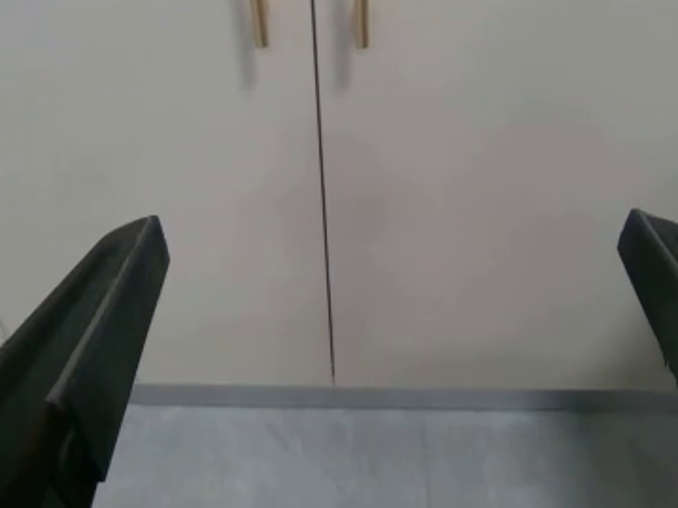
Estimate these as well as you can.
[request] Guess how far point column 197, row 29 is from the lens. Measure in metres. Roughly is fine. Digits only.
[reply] 0.53
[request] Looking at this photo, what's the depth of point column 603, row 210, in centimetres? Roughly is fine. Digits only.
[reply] 63
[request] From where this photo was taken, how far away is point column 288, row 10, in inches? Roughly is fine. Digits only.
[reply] 20
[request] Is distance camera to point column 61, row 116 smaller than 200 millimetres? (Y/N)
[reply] N.
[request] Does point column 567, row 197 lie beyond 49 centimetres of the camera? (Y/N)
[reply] Y.
